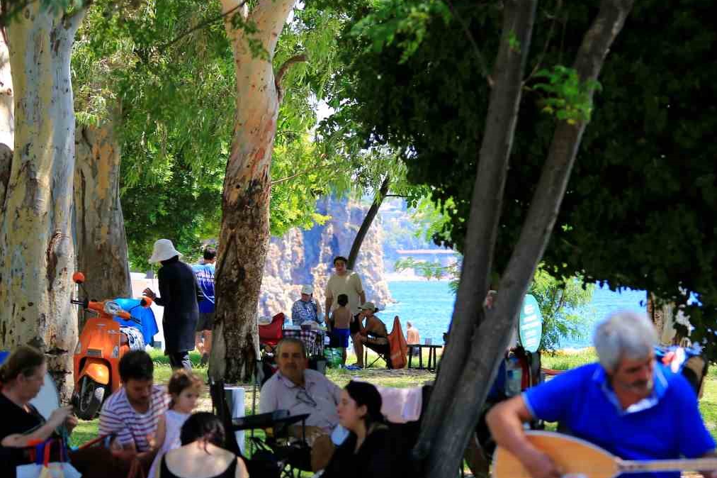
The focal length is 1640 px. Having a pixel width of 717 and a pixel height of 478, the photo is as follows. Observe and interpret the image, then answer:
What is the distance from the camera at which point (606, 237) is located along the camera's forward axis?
1100cm

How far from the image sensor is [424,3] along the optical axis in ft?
30.8

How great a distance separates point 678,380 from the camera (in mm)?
6625

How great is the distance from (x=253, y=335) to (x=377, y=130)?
396 inches

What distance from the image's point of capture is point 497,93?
9.80 m

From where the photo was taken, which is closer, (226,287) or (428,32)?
(428,32)

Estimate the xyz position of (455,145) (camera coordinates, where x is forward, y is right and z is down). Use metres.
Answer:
(11.55, 0.68, -0.66)

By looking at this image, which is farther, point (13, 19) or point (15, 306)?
point (15, 306)

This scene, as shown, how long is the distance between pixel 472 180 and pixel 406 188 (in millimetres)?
21765

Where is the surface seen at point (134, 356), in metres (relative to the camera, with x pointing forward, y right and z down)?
(10.11, -1.37, 0.72)

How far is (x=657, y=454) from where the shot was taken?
21.3 ft

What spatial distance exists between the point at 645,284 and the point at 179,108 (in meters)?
8.37

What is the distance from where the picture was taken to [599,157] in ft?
35.9

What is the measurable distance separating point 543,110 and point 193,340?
9187 millimetres

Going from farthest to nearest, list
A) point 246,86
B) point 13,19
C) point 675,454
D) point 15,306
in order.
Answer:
point 246,86, point 15,306, point 13,19, point 675,454

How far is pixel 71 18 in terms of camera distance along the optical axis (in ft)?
50.8

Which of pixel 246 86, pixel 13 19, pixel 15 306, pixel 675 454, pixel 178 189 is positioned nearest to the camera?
pixel 675 454

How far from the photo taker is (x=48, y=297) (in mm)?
15930

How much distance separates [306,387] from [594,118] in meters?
2.76

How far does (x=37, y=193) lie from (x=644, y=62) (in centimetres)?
692

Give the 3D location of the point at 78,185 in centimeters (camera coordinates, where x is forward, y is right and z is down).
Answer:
(2812, -475, -91)

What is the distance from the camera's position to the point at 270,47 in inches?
833

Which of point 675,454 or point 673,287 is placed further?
point 673,287
